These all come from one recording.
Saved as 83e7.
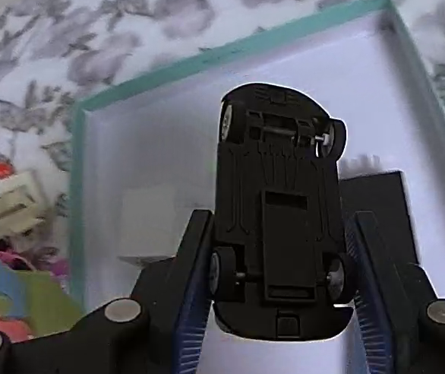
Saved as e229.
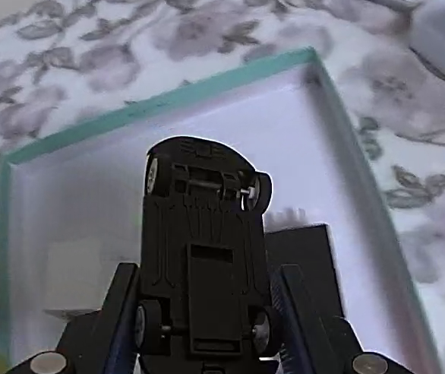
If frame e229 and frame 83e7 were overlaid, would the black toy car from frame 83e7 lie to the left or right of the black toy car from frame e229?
Right.

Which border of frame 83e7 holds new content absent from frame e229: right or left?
Left.

